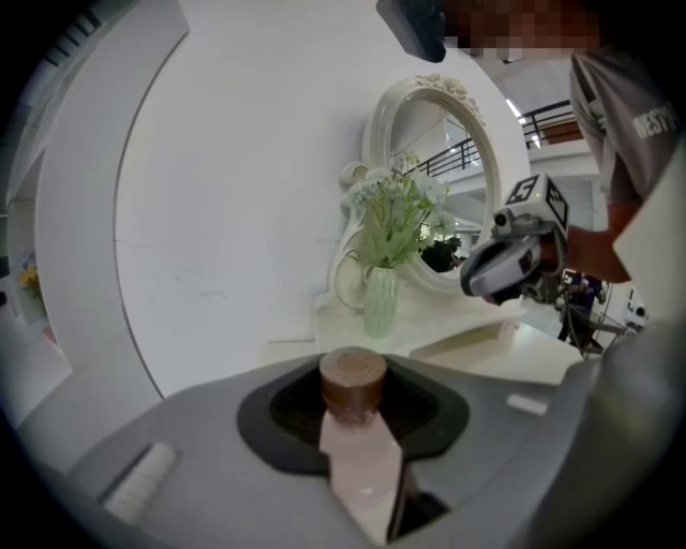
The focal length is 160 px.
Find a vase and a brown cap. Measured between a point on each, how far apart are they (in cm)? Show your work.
Vase: pixel (381, 302), depth ≈ 26.6 cm
Brown cap: pixel (353, 381), depth ≈ 7.6 cm
Difference in the image plane ≈ 5.7 cm
Depth difference = 26.6 - 7.6 = 19.0 cm
Straight-line distance = sqrt(difference in the image plane^2 + depth difference^2) = sqrt(5.7^2 + 19.0^2) = 19.8 cm
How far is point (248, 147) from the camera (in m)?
0.254
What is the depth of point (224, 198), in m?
0.270
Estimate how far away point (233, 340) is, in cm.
33.7
